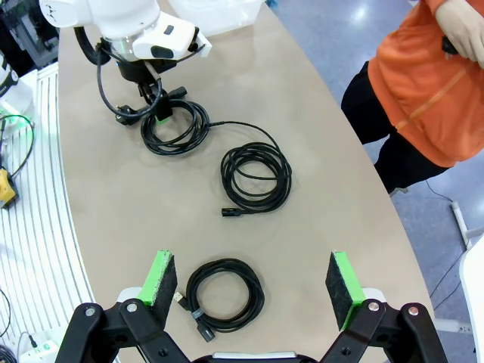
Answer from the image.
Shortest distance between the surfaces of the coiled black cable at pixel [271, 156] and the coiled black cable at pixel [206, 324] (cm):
7.5
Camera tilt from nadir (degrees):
20
